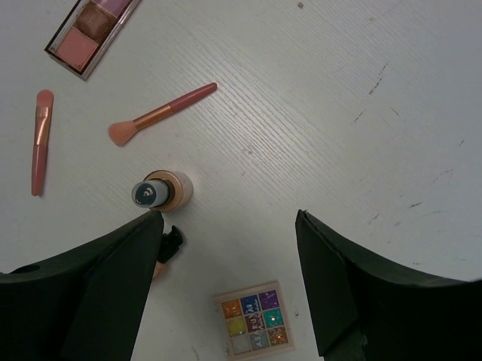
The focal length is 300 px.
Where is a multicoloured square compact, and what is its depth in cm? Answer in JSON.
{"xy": [253, 312], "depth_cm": 29.8}
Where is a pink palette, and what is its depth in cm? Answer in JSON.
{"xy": [86, 34], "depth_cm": 29.4}
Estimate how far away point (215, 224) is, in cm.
30.0
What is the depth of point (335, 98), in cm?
29.8
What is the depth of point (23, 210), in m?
0.300
